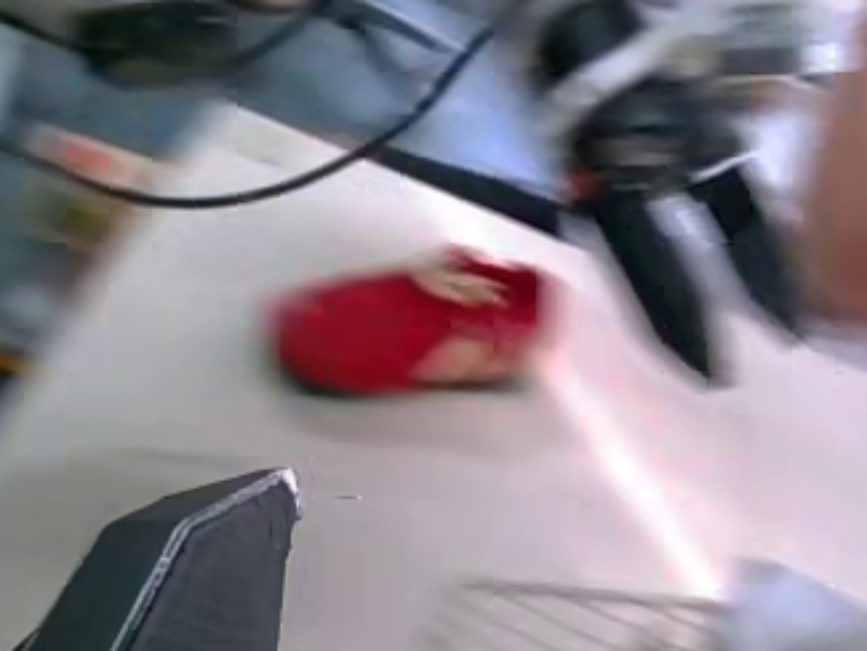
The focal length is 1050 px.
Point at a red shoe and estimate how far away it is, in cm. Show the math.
Pixel: (446, 324)
Edge pixels: (273, 331), (542, 312)
Size in pixels = sqrt((542 - 273)^2 + (331 - 312)^2) = 270 px
True size: about 14.2 cm
Distance from the camera = focal length * true size / size in pixels = 1050 * 14.2 / 270 = 55.2 cm
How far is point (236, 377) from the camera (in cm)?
52.5
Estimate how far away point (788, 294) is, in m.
0.397
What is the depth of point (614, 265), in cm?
34.8
